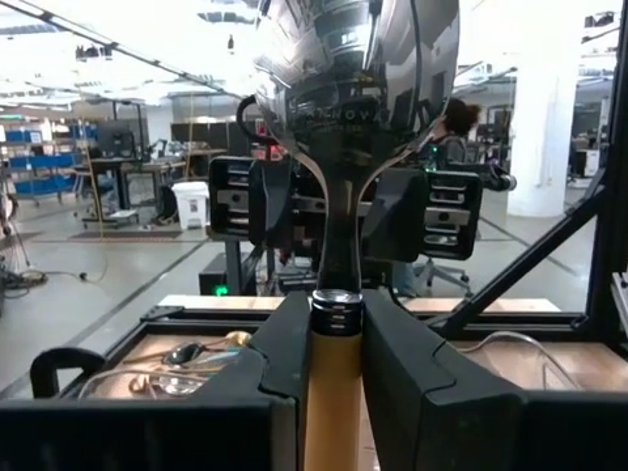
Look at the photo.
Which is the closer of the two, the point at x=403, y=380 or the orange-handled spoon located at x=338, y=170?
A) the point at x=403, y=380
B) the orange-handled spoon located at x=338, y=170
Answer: A
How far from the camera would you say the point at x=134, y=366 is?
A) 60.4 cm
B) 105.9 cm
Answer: A
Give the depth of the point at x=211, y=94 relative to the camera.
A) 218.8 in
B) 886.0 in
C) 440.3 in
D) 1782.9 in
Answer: A
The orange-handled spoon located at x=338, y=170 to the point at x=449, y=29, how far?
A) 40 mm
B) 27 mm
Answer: A
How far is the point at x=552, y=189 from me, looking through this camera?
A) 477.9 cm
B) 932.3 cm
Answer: A
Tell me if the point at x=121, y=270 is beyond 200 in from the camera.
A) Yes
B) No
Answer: B
